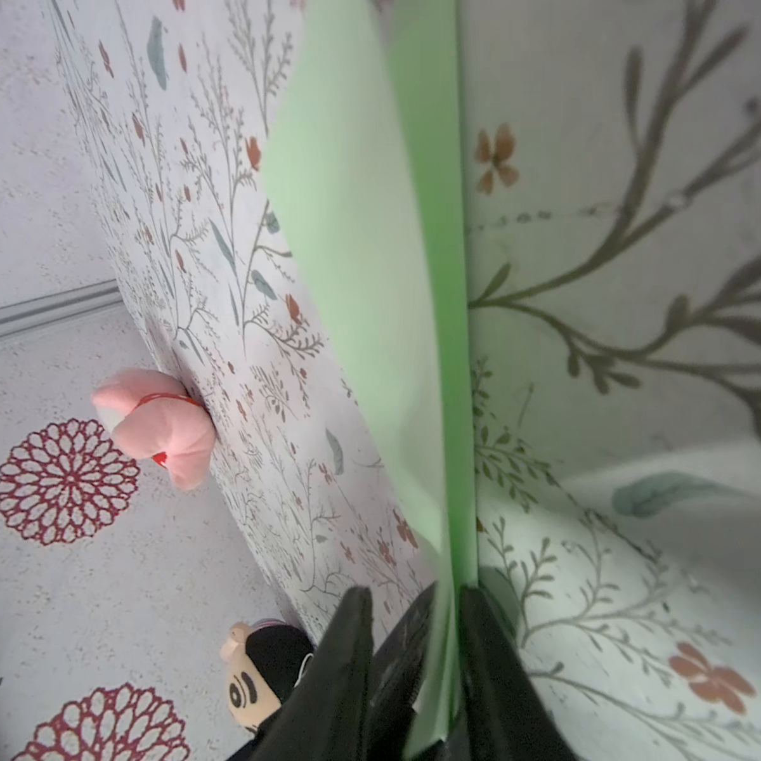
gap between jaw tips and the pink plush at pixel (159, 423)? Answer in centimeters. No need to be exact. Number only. 39
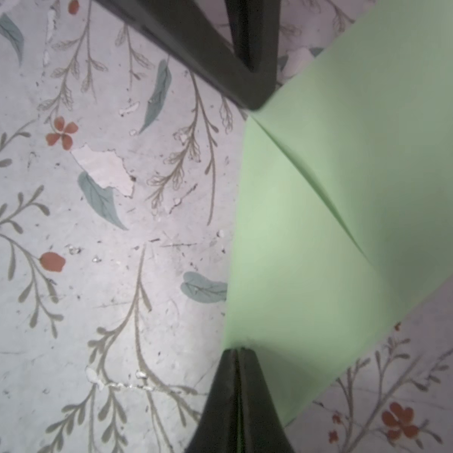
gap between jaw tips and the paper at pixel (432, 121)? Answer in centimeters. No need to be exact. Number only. 12
